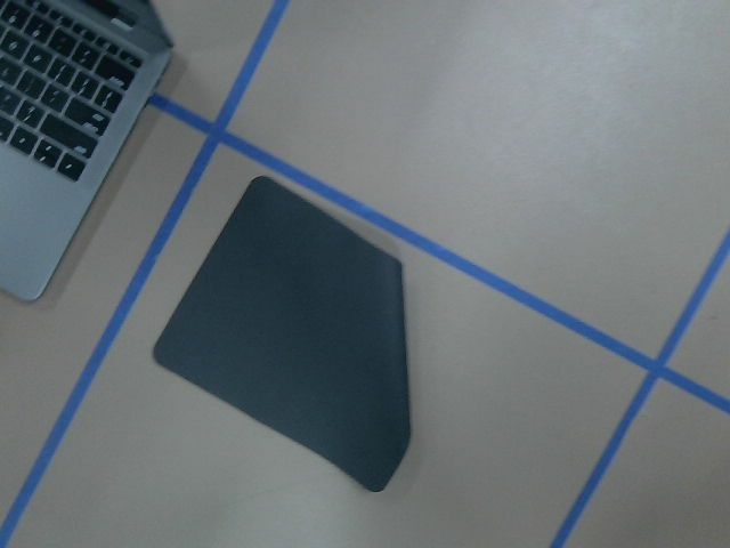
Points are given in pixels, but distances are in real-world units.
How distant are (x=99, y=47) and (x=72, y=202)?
0.114 metres

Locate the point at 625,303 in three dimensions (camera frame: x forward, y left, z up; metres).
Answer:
(0.415, -0.206, -0.024)

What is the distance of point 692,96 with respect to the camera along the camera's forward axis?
16.03 inches

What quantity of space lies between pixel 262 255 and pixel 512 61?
24.0 cm

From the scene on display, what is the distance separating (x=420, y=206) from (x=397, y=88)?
0.295ft

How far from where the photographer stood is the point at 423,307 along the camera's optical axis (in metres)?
0.409

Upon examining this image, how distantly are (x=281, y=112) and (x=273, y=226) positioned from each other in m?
0.086

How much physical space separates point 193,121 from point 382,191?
15.1 centimetres

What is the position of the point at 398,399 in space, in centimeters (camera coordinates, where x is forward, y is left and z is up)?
(40.9, -2.6, -9.9)

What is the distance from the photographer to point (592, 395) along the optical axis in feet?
1.375

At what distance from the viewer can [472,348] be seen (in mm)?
413

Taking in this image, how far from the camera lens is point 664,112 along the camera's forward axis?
40.7cm

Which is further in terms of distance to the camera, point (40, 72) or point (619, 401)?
point (619, 401)

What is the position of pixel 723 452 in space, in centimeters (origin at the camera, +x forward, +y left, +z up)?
(42.7, -29.3, -14.7)

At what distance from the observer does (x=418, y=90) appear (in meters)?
0.398

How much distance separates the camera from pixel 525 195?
0.407m

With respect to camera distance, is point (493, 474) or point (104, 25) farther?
point (493, 474)

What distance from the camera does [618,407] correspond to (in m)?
0.421

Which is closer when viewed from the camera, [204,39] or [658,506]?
[204,39]

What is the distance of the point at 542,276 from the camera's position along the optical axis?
0.411 metres

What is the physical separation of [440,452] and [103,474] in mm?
264
